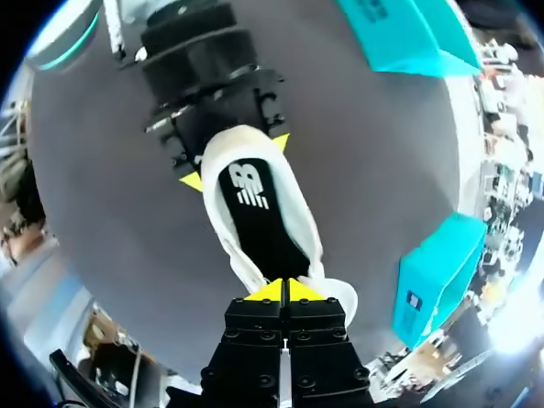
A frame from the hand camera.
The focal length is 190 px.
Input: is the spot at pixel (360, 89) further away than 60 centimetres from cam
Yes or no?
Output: no
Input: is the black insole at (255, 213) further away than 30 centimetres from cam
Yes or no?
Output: no
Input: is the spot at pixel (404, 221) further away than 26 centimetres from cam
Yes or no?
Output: yes
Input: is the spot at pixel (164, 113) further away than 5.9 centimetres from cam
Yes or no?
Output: yes
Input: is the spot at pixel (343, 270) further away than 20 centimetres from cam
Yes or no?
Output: yes
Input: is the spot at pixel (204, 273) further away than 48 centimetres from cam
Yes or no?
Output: no
